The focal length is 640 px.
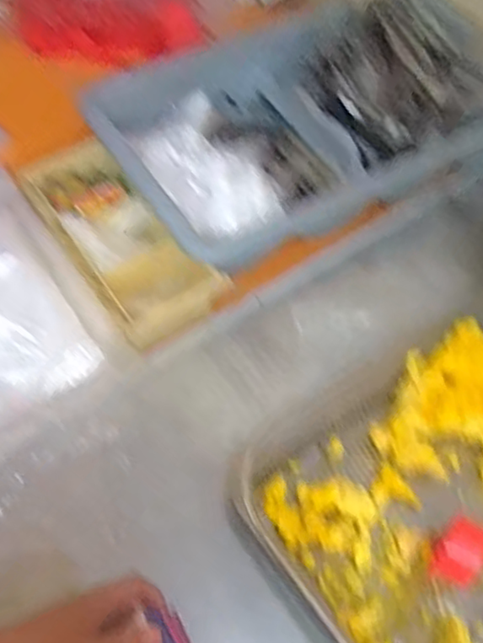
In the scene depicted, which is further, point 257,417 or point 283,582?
point 257,417

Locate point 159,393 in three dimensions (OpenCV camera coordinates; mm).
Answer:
(-80, 71, 609)

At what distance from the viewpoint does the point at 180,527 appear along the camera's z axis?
0.541 m

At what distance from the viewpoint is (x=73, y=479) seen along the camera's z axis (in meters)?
0.548

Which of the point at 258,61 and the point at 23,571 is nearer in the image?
the point at 23,571

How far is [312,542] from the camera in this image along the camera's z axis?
536mm

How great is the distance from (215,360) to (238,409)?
0.059 meters

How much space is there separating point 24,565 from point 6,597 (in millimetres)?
28

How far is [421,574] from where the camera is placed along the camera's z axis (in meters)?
0.541

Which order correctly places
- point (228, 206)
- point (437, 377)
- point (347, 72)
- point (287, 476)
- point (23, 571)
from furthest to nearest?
point (347, 72) → point (228, 206) → point (437, 377) → point (287, 476) → point (23, 571)

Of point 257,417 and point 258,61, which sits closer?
point 257,417

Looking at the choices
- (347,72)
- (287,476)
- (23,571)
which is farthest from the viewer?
(347,72)

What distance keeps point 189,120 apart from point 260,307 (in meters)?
0.226

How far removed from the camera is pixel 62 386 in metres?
0.583

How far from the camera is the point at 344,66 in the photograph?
800 mm

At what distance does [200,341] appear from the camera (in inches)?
25.62

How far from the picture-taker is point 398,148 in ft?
2.500

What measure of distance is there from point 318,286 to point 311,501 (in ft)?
0.818

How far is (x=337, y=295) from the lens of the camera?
70.0 cm

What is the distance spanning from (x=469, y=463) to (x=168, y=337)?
1.020 ft

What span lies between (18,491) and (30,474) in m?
0.018

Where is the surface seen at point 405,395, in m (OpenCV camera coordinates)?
(0.157, 0.073, 0.623)

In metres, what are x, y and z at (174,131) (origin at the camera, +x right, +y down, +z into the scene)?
(-0.075, -0.203, 0.714)
